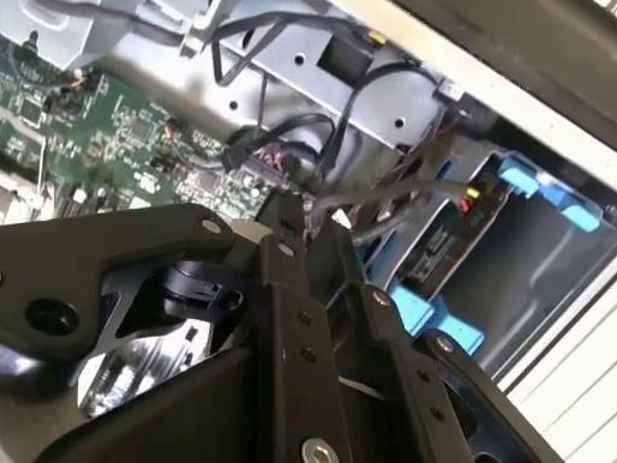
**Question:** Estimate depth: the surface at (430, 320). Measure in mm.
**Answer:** Somewhere near 236 mm.

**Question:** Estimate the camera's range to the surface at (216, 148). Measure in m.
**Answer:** Somewhere near 0.336 m.

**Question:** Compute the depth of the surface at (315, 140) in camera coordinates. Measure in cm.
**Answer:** Around 33.9 cm.

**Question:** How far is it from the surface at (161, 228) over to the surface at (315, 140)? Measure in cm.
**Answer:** Around 25.1 cm, point to point.

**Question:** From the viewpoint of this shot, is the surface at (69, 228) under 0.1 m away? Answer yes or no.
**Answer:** yes

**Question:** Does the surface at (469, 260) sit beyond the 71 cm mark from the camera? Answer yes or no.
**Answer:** no

